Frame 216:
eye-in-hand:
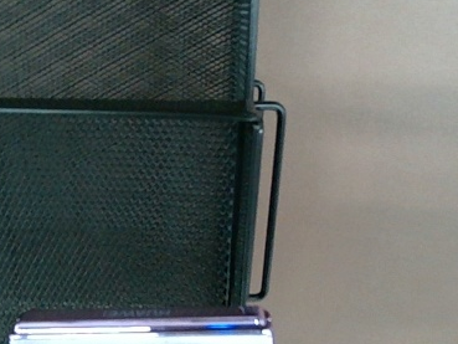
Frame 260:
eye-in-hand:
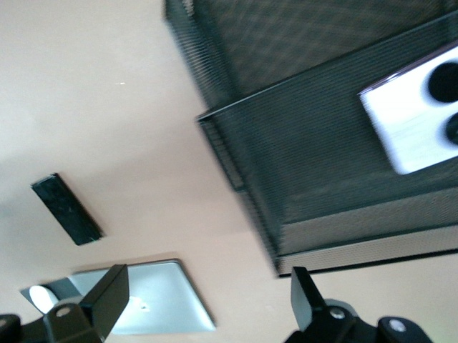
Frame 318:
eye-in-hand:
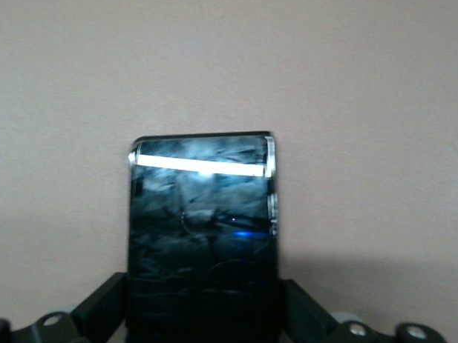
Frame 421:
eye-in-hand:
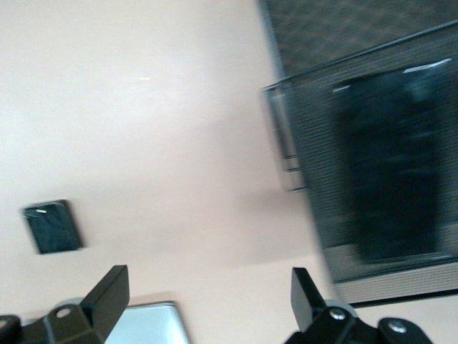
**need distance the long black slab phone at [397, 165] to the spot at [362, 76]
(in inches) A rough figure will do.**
around 3 inches

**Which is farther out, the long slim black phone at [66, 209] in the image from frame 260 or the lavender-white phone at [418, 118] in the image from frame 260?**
the long slim black phone

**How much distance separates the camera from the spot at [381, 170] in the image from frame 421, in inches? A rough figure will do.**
around 9 inches

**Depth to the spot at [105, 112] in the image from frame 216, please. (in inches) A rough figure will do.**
around 7 inches

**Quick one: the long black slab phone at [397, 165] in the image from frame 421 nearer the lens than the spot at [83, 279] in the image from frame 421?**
yes

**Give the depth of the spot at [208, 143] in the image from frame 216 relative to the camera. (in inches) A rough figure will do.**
around 8 inches

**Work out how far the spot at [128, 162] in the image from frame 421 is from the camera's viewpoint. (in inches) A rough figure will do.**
around 16 inches

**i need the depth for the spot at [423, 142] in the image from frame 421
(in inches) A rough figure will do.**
around 8 inches

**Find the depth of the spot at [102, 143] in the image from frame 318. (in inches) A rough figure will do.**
around 6 inches

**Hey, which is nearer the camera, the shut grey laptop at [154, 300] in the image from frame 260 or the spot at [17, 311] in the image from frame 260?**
the shut grey laptop at [154, 300] in the image from frame 260

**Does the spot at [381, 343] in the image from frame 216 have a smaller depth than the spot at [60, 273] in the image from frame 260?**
yes

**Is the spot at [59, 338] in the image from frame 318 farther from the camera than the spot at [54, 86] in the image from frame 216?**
no

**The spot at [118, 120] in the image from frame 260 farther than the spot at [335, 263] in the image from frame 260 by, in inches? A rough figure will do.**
around 6 inches

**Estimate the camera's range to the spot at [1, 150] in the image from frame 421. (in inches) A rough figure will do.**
around 16 inches

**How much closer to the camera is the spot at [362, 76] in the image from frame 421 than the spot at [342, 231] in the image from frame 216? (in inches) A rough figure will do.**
6 inches

